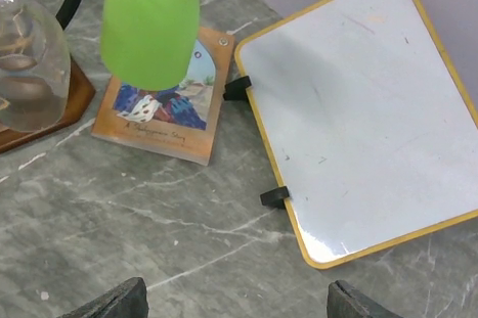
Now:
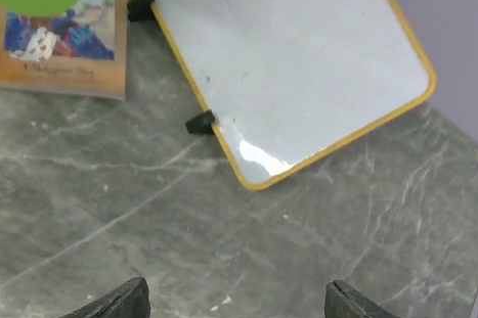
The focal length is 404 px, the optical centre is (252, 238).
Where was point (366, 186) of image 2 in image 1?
[426, 282]
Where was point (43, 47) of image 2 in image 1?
[146, 111]
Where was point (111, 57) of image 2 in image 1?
[202, 127]
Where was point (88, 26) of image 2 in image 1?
[188, 98]
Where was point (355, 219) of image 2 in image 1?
[412, 313]
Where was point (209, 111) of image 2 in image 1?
[284, 188]
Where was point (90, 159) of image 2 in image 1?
[167, 213]
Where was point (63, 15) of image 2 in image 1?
[169, 88]
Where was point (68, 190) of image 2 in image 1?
[141, 239]
